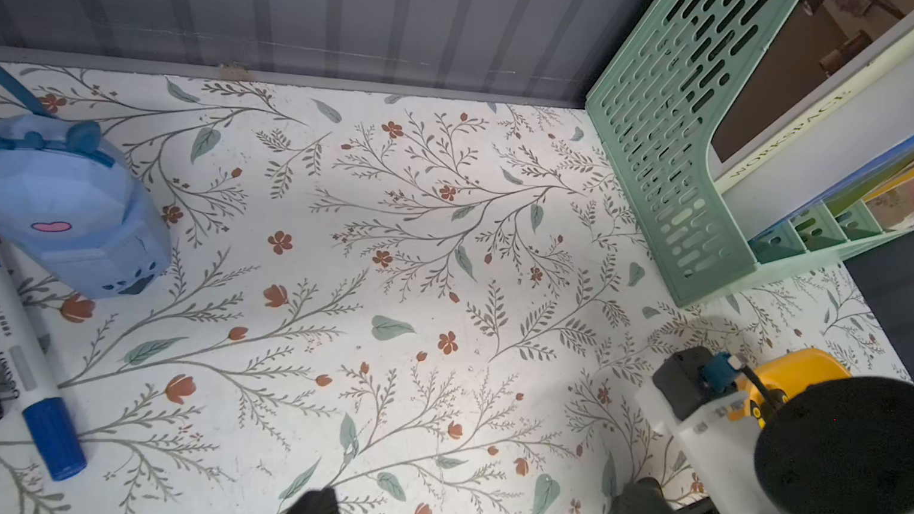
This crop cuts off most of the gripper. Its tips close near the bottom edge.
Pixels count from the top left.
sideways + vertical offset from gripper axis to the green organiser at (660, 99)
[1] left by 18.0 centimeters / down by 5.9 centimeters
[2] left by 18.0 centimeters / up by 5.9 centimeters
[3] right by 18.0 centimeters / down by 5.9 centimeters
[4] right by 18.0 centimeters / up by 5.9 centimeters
[4] right by 18.0 centimeters / up by 5.9 centimeters
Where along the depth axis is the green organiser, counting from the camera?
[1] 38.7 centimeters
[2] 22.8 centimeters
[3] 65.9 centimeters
[1] 38.7 centimeters
